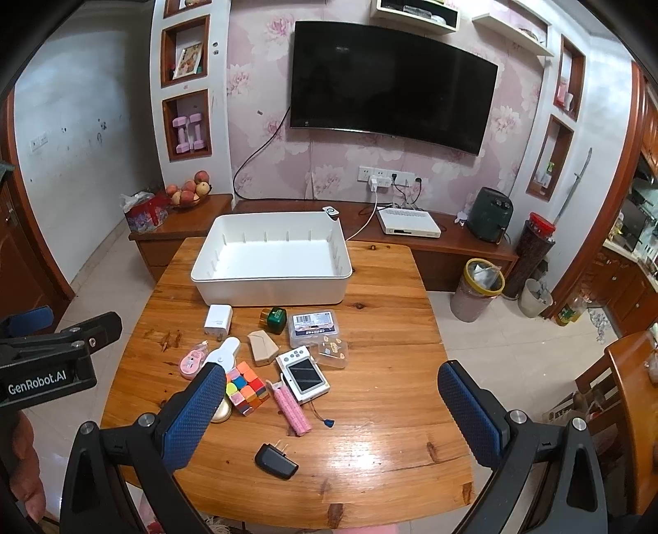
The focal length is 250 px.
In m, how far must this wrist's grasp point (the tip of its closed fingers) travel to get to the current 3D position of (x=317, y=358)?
0.275

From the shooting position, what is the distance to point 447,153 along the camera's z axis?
1.208m

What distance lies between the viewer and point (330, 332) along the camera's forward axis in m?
0.430

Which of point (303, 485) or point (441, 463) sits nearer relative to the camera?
point (303, 485)

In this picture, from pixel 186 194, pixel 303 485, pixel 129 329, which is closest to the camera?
pixel 303 485

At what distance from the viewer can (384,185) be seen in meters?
1.349

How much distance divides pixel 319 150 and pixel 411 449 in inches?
53.66

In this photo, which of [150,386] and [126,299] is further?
[126,299]

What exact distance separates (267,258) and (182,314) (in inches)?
9.60

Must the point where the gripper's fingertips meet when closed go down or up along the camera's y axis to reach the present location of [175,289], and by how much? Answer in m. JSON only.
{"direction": "up", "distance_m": 0.038}

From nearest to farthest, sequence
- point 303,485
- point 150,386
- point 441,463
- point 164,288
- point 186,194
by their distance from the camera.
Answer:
1. point 303,485
2. point 441,463
3. point 150,386
4. point 164,288
5. point 186,194

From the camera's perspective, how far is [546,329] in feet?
4.383

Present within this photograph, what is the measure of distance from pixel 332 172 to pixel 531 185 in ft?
4.361

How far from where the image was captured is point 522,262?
4.299 feet

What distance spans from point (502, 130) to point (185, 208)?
1.880 metres

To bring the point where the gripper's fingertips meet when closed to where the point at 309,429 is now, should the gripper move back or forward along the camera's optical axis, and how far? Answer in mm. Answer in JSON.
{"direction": "forward", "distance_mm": 195}

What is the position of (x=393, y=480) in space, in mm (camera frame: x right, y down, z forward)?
(88, 278, 286)

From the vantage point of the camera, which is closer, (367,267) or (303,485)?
(303,485)

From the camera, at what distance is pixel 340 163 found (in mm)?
1283

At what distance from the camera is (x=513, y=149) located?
3.672 feet

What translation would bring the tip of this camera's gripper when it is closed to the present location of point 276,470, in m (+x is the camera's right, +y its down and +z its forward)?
(-0.078, 0.206, 0.144)

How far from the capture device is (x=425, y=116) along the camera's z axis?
3.324 ft

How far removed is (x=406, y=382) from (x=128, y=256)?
215.7cm

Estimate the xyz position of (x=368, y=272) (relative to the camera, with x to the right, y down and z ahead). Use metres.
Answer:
(0.084, -0.041, 0.597)

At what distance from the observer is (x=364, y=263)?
61.8 cm

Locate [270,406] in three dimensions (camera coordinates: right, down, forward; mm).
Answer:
(-98, 182, 360)

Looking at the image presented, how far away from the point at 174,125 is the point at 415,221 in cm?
143.6
